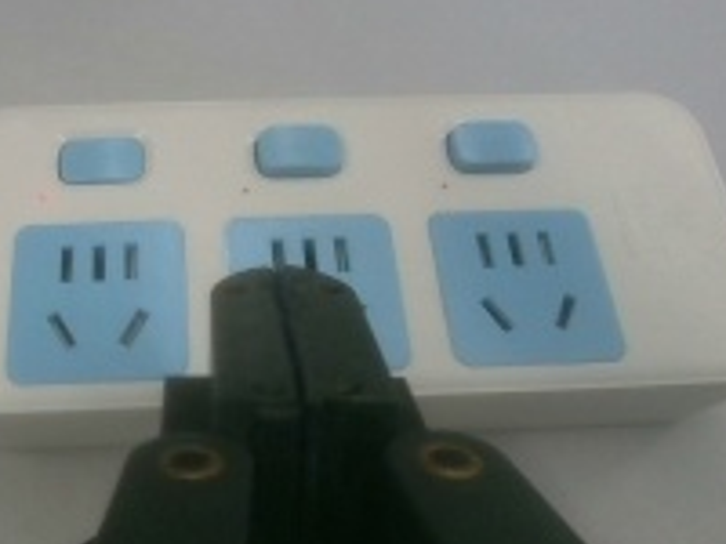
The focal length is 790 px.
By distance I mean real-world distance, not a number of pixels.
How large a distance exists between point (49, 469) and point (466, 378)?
0.09 metres

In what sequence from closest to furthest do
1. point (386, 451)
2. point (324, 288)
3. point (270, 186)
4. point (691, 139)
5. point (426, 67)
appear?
point (386, 451)
point (324, 288)
point (270, 186)
point (691, 139)
point (426, 67)

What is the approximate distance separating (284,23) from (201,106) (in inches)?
2.53

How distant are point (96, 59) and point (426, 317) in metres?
0.12

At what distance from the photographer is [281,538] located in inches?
3.20

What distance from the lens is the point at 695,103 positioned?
0.777 ft

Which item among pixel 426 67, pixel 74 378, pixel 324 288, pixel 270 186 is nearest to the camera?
pixel 324 288

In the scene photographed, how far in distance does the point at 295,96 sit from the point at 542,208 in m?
0.07

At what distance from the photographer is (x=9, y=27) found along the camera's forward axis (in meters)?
0.21

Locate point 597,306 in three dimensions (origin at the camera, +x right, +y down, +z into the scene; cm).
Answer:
(4.5, 0.7, 16.7)

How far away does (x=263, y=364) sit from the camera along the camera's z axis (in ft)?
0.29

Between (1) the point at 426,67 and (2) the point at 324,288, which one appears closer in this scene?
(2) the point at 324,288

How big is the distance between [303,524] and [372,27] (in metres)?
0.18

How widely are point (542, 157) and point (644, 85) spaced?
0.239 feet

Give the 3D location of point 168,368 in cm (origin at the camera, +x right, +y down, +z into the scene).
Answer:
(-3.6, 1.8, 14.3)

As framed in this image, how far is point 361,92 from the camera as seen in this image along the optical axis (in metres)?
0.22

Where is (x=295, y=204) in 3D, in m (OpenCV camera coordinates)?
(-0.014, -0.014, 0.164)

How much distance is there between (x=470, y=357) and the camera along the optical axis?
0.16 metres

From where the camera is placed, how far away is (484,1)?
9.49 inches

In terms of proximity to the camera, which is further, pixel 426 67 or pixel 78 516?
pixel 426 67

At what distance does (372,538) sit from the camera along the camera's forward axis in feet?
0.26

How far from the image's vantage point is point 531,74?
0.23 meters

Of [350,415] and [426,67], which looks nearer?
[350,415]
